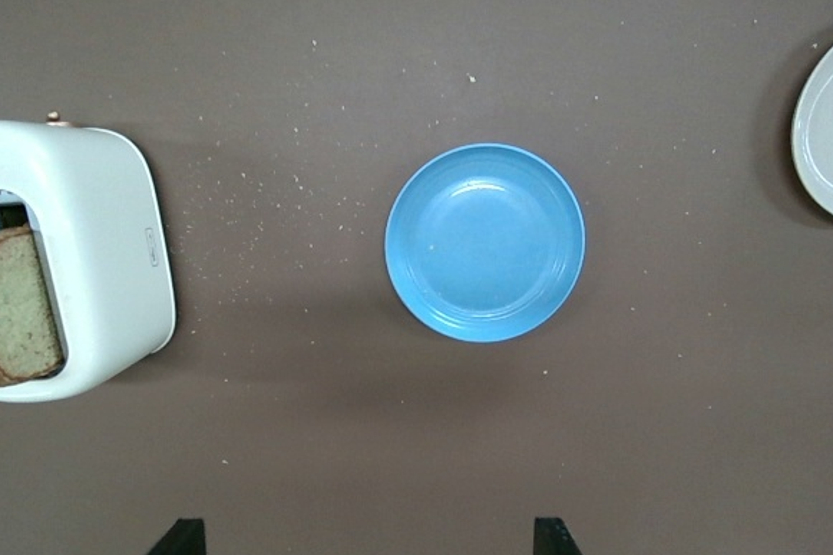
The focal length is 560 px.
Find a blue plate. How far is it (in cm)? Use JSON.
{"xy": [485, 237], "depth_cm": 56.7}
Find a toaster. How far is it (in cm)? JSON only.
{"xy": [72, 182], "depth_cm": 42.8}
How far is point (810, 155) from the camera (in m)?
0.536
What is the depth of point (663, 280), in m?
0.583
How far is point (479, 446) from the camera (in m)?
0.634
